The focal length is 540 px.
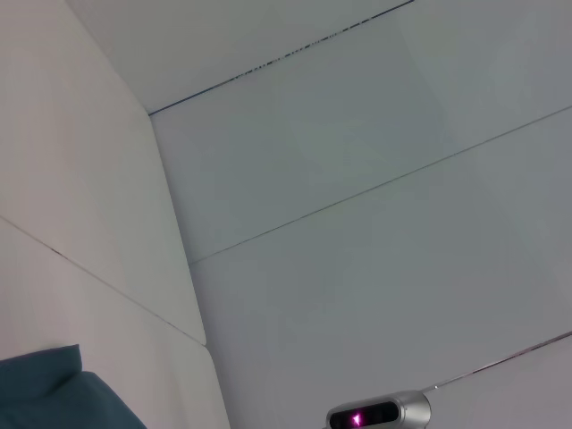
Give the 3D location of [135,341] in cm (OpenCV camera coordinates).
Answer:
(-18.2, 15.5, 68.8)

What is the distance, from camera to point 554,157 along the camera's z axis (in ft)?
3.298

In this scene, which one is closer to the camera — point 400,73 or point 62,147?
point 62,147

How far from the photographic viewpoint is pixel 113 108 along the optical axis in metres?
1.018

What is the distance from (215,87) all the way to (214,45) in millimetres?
120

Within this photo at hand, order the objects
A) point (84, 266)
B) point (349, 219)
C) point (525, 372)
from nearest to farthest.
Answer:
1. point (84, 266)
2. point (525, 372)
3. point (349, 219)

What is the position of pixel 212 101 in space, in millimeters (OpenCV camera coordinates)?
(-155, -267, 1242)

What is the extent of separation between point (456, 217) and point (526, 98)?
28.4 centimetres

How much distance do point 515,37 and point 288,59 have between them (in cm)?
47.6

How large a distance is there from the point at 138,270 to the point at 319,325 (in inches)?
14.16

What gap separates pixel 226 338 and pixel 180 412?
0.290m

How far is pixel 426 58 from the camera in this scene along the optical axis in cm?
114.9

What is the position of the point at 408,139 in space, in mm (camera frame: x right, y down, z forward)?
(257, -157, 1090)

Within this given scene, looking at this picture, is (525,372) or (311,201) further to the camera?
(311,201)

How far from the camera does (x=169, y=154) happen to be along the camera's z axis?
1.223 metres

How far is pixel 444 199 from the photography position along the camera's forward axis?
3.363 feet

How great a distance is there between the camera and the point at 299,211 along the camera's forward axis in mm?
1090

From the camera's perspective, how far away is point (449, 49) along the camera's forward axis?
1145 millimetres

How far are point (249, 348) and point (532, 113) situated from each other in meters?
0.697

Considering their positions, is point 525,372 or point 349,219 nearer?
point 525,372

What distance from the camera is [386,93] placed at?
1142 millimetres

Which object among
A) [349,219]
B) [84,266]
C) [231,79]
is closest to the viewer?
[84,266]

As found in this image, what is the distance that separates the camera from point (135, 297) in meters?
0.745
